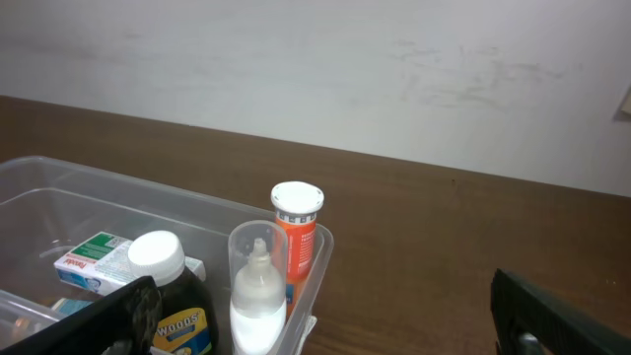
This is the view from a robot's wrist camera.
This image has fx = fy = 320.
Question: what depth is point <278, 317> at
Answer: 175 millimeters

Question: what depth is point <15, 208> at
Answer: 304 millimeters

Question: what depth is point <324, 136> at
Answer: 632 millimeters

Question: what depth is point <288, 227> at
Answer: 203 millimeters

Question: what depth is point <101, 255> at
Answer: 295 millimeters

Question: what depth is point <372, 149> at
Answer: 620 millimeters

